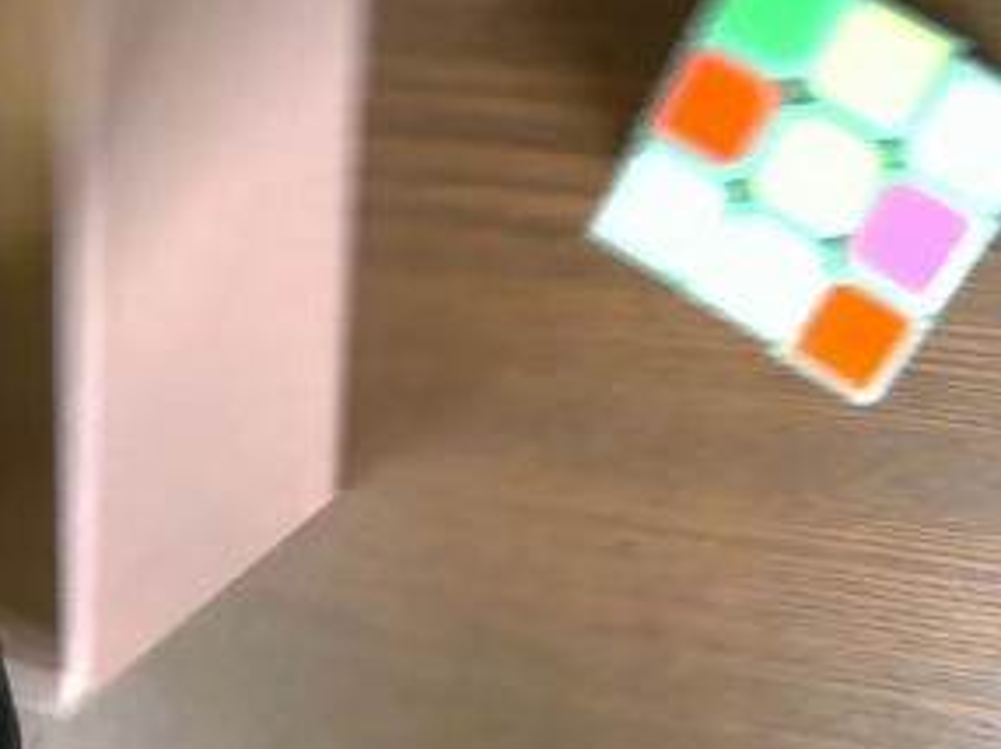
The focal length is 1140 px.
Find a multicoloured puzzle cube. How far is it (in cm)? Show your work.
Position in the image: (838, 145)
Endpoints: (670, 70), (973, 265)
Size in the image = √((973 − 670)² + (265 − 70)²) = 360 px
Actual size ≈ 5.8 cm
Depth = focal length × actual size ÷ size in the image = 1140 × 5.8 ÷ 360 = 18.4 cm
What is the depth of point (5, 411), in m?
0.311
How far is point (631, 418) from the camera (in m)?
0.261
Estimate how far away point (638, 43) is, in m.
0.247
